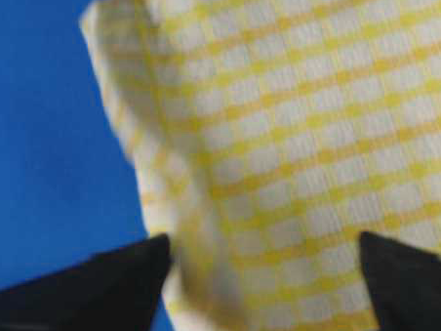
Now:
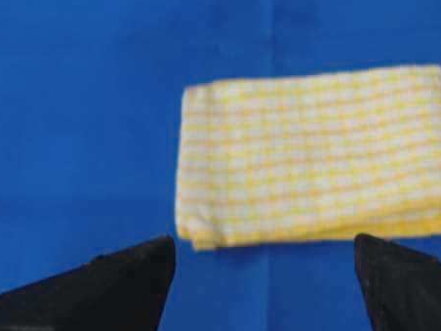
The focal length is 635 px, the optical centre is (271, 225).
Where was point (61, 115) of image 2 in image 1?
out of view
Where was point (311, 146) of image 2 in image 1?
[356, 103]
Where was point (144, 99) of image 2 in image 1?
[30, 39]
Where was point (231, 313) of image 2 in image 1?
out of view
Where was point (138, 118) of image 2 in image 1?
[29, 83]
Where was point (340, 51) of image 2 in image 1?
out of view
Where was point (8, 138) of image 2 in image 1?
out of view
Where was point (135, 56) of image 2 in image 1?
out of view
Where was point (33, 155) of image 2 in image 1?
out of view
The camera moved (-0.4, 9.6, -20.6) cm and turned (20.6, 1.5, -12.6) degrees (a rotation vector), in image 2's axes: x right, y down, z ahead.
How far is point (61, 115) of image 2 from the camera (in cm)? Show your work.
In image 1: out of view, so can't triangulate
Estimated depth ≈ 49.0 cm
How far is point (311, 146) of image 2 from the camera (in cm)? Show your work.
In image 1: (356, 103)
Lens distortion: small
With the camera's turn undone = (356, 103) rotated by (-20.6, -1.5, 12.6) degrees = (338, 352)
Disparity in y = 352 - 146 = 206 px
Pixels from centre = 352 - 225 = 127 px
Depth = (focal length * move down - pixels from centre * move ahead) / disparity = (635 * 9.6 - 127 * (-20.6)) / 206 = (6096 - (-2616.2)) / 206 = 8712.2 / 206 = 42.3 cm
